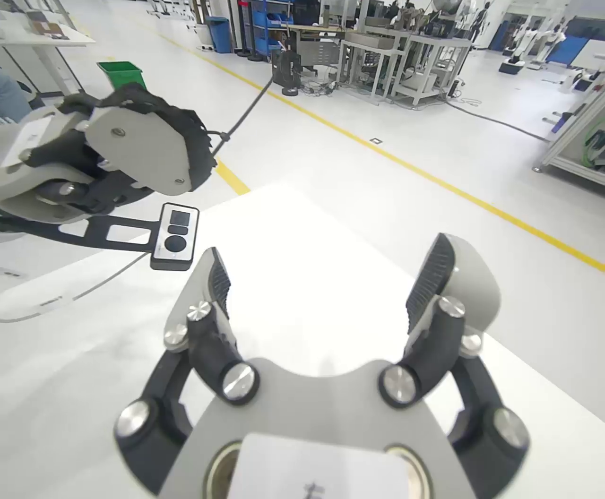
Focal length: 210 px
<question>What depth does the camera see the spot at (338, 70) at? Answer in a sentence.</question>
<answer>Looking through the camera, the spot at (338, 70) is about 3.51 m away.</answer>
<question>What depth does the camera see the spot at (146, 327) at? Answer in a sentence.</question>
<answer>Looking through the camera, the spot at (146, 327) is about 0.32 m away.</answer>
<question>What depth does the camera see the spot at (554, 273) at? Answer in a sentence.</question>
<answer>Looking through the camera, the spot at (554, 273) is about 1.35 m away.</answer>
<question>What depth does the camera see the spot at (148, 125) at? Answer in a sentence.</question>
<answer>Looking through the camera, the spot at (148, 125) is about 0.11 m away.</answer>
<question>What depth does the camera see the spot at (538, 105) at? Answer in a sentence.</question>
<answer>Looking through the camera, the spot at (538, 105) is about 3.85 m away.</answer>
